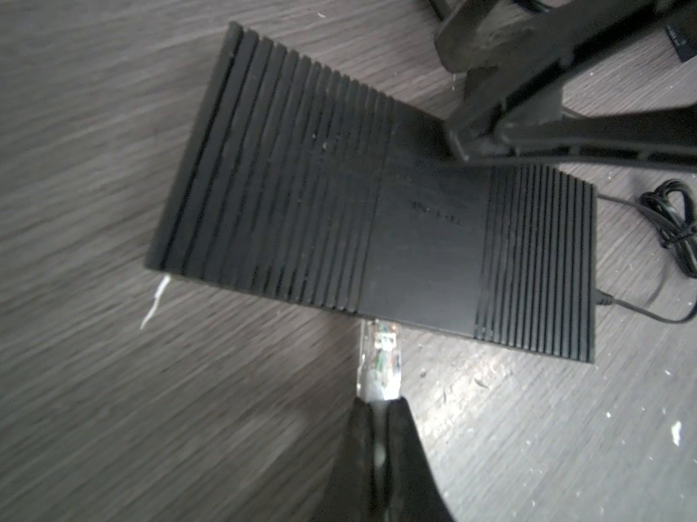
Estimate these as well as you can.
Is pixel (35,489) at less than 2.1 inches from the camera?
No.
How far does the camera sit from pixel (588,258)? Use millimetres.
That's 103 millimetres.
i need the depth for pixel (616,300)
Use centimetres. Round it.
It's 14 centimetres away.
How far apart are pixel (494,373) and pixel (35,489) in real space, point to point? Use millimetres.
About 144 millimetres.
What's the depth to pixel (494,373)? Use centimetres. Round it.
Looks like 12 centimetres.
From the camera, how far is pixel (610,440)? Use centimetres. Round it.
About 13 centimetres from the camera.
